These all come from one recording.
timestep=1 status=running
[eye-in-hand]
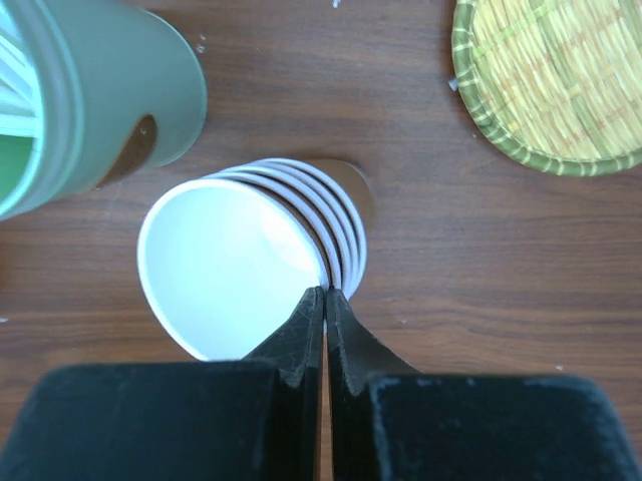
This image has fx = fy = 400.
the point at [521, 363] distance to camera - 337 millimeters
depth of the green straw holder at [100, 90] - 159 millimeters
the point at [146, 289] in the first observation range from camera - 174 millimeters
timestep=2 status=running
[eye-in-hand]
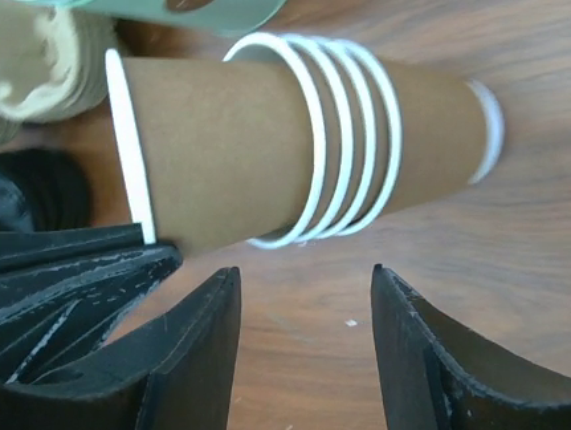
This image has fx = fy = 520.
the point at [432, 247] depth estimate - 326 millimeters
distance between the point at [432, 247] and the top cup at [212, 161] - 195 millimeters
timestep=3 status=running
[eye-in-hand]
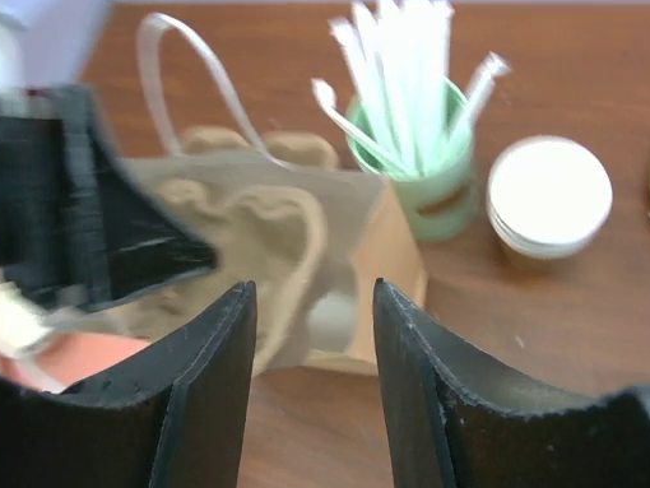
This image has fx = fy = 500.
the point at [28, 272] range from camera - 212 millimeters
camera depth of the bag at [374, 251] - 282 millimeters
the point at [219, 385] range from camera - 94 millimeters
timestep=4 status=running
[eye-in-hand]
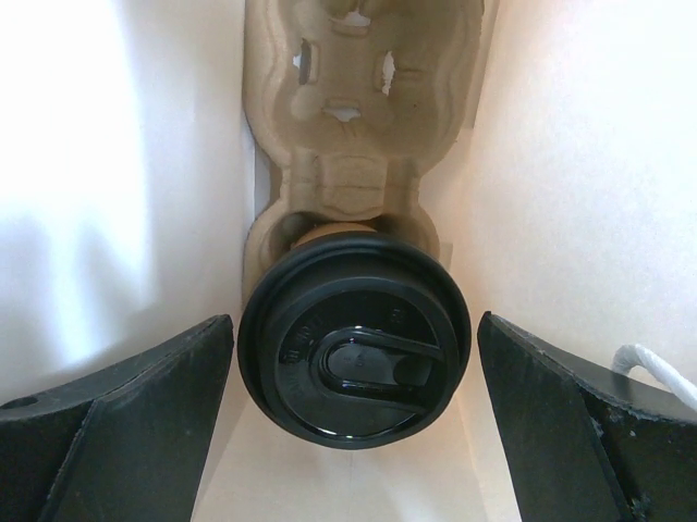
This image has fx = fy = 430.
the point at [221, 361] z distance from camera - 136 millimeters
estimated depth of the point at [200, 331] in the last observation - 121 millimeters
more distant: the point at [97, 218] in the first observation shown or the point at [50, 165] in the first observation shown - the point at [97, 218] in the first observation shown
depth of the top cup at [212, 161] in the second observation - 174 millimeters
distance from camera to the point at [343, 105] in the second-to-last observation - 640 millimeters
